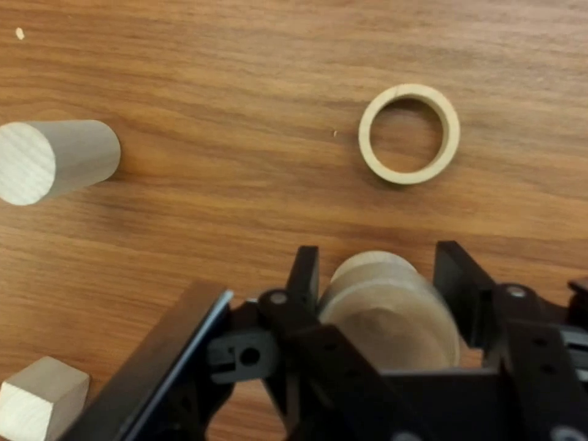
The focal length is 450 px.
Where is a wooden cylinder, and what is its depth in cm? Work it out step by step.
Pixel: (48, 158)
Edges: (50, 122), (52, 196)
Size in the image = sqrt((52 - 50)**2 + (196 - 122)**2) = 74 px
Actual size ~ 3.1 cm
Distance = focal length * actual size / size in the image = 450 * 3.1 / 74 = 18.9 cm
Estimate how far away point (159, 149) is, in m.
0.24
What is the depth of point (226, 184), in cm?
23.4
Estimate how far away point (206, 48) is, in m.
0.23
